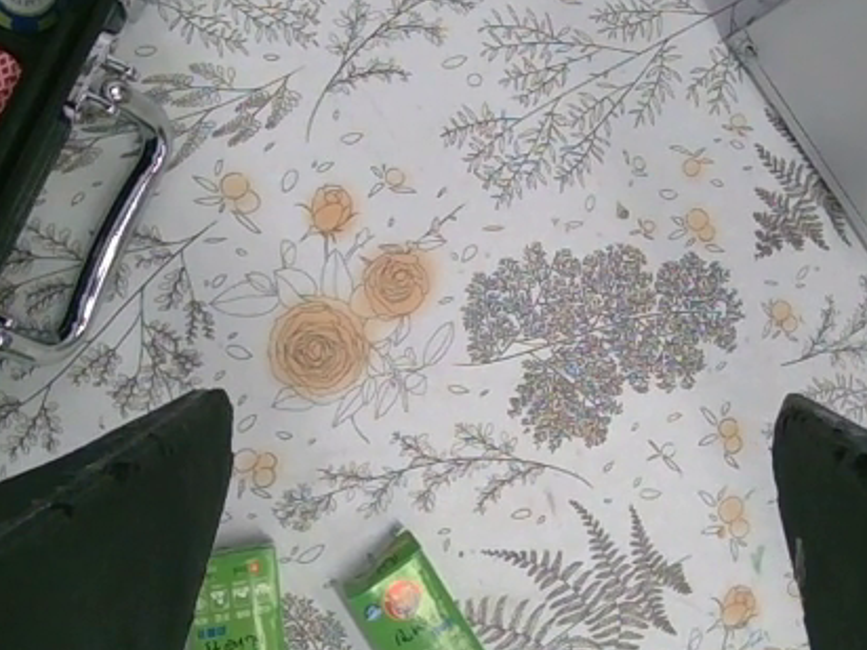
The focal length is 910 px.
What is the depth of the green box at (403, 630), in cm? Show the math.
Actual size ≈ 3.4 cm
Edge pixels: (374, 649), (451, 602)
Size in pixels = √((451 - 374)² + (649 - 602)²) = 90 px
Distance from the camera = focal length × actual size / size in pixels = 910 × 3.4 / 90 = 34.4 cm
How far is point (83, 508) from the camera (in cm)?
9.9
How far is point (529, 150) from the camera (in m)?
0.392
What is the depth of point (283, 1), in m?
0.365
